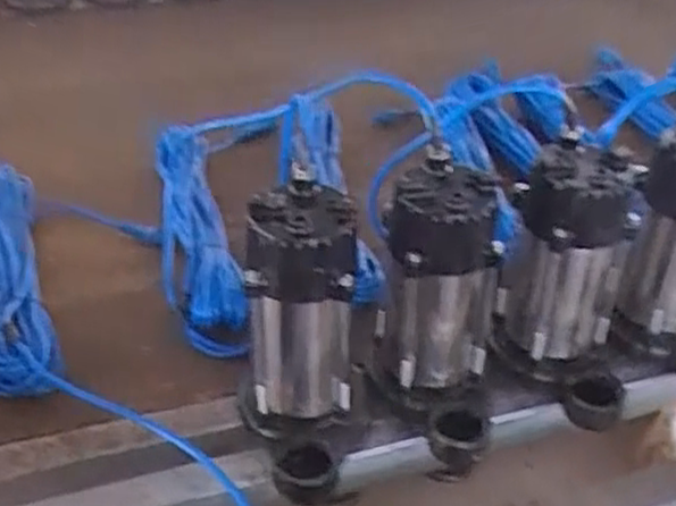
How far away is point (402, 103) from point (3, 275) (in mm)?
585

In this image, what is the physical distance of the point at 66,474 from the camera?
739mm

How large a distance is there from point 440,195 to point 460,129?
37.2 centimetres

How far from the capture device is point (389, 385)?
79.7 centimetres

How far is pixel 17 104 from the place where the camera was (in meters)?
1.260

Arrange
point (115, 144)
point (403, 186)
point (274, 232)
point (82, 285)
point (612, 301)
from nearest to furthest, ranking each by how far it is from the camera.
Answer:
point (274, 232) → point (403, 186) → point (612, 301) → point (82, 285) → point (115, 144)

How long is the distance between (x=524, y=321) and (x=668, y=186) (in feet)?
0.644

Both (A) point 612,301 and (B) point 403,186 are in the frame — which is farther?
(A) point 612,301

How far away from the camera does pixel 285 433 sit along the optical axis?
74.0cm

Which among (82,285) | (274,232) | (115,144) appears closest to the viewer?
(274,232)

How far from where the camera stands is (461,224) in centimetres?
67.2

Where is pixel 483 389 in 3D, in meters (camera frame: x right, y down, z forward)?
(0.141, 0.132, 0.806)

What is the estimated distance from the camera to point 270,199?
66.5 centimetres

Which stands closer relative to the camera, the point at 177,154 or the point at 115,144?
the point at 177,154

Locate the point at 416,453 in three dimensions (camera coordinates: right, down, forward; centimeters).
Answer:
(7.3, 18.7, 77.9)

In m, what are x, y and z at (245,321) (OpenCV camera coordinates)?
(-0.094, 0.070, 0.854)

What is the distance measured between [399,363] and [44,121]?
75.3 centimetres

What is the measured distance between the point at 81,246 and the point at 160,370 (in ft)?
0.769

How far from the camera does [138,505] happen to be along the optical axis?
72.1 centimetres

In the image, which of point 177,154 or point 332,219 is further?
point 177,154

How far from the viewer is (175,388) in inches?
32.58

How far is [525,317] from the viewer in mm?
844

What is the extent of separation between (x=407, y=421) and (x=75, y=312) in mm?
397
